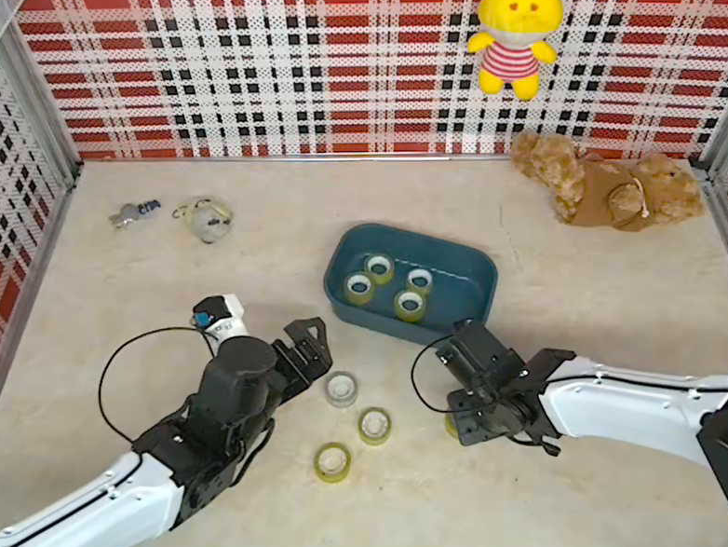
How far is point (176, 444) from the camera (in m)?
0.628
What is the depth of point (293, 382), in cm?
75.5
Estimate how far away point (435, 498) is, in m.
0.863
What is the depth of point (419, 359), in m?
0.797
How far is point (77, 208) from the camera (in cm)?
118.7
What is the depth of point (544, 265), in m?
1.097
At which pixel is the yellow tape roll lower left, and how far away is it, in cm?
(331, 464), 89.0 cm
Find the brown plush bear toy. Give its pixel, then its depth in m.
(650, 194), 1.079 m
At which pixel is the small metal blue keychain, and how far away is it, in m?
(129, 214), 1.132 m
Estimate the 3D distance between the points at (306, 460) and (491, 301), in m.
0.337
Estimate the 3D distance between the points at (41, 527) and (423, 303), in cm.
63.7
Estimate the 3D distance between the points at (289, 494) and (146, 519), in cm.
33.8
